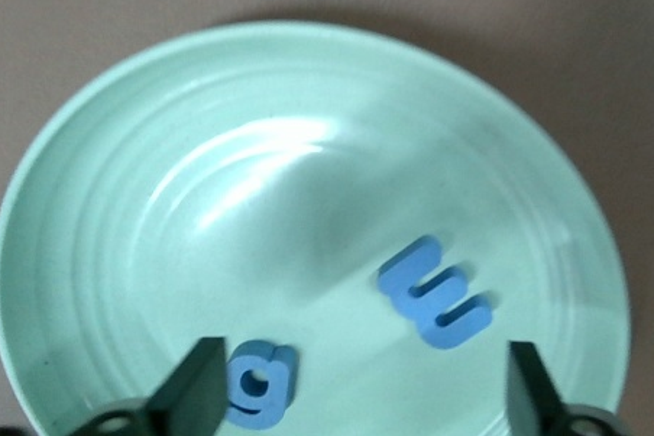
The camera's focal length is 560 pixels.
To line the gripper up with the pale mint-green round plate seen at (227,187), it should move 47 millimetres to the left and 53 millimetres up.
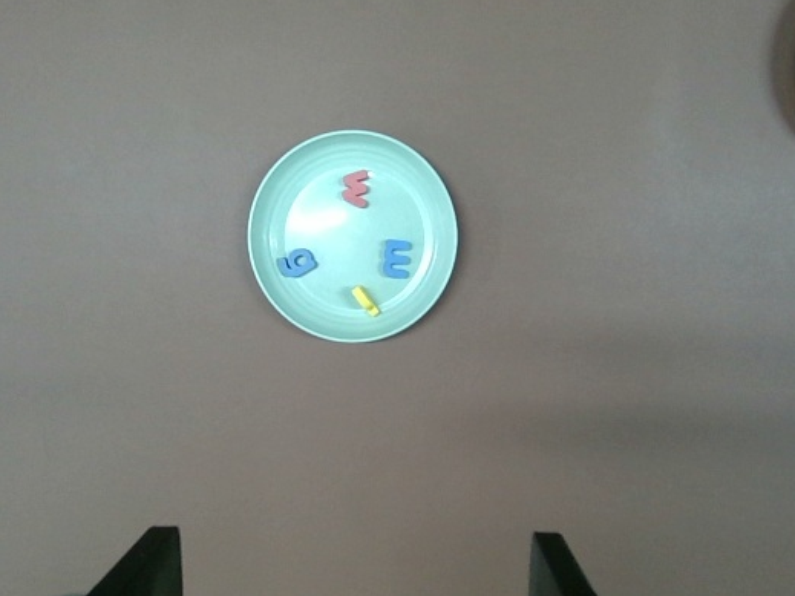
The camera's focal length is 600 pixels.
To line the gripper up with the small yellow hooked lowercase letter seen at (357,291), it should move 27 millimetres to the left and 68 millimetres up.
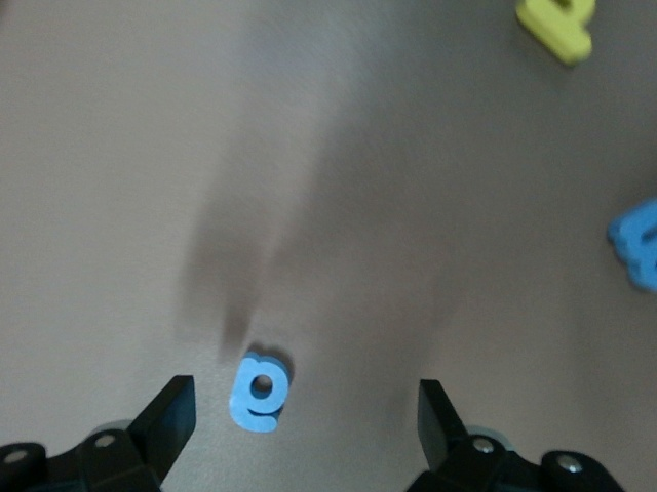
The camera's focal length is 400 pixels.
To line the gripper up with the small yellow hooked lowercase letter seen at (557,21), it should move 102 millimetres to the right and 155 millimetres up.
